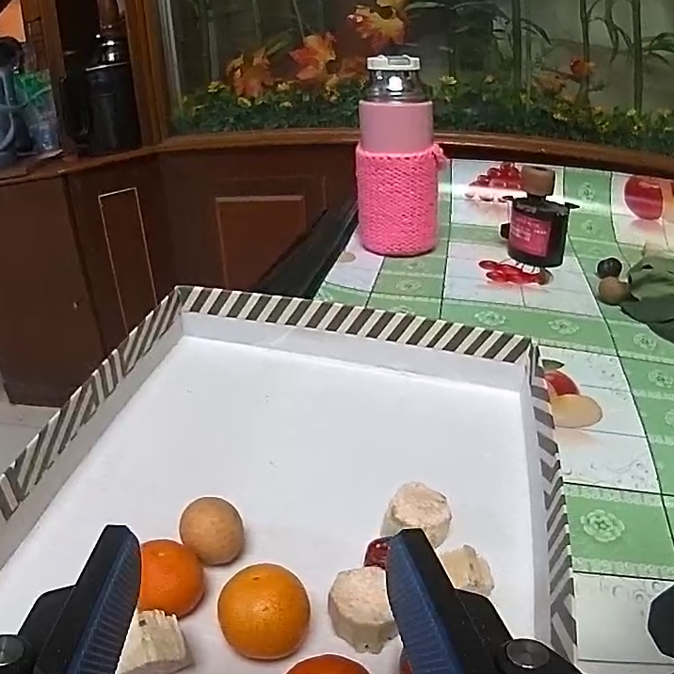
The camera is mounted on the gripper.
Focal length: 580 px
direction to move the dark jar to reach the tan round fruit seen at <213, 531>, left or right: left
Sliding the dark jar over to the tan round fruit seen at <213, 531> would move it in the image in this vertical direction: down.
Horizontally in the image, the pink knit-covered bottle is, relative to the dark jar, to the left.
Carrying the tan round fruit seen at <213, 531> to the white tray seen at <363, 322> means a horizontal move to the right in the frame.
The vertical direction in the picture that takes the pink knit-covered bottle to the tan round fruit seen at <213, 531> is down.
